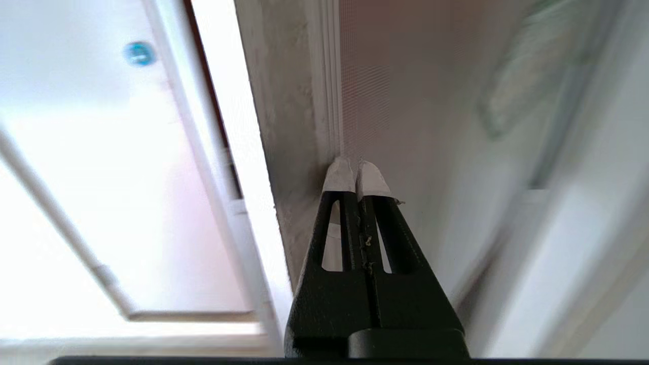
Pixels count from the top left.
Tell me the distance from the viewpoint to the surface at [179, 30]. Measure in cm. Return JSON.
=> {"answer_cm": 49.2}
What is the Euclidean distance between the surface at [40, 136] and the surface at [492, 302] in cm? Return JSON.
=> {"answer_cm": 127.9}
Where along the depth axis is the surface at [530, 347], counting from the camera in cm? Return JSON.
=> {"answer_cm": 77.8}
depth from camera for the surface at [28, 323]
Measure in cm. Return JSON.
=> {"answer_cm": 139.1}
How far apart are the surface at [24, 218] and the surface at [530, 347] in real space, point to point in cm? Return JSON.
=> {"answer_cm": 146.5}
